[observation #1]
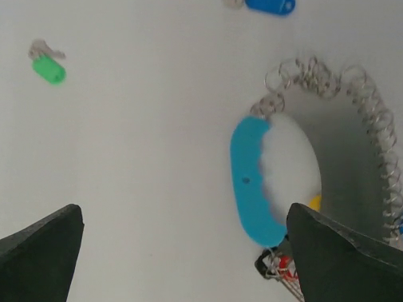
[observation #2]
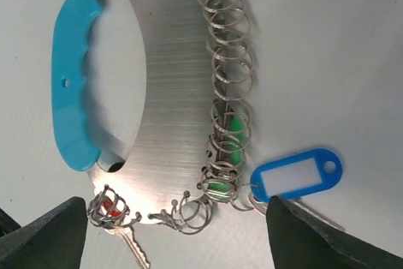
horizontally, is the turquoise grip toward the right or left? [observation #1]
Right.
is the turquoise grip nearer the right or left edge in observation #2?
Left.
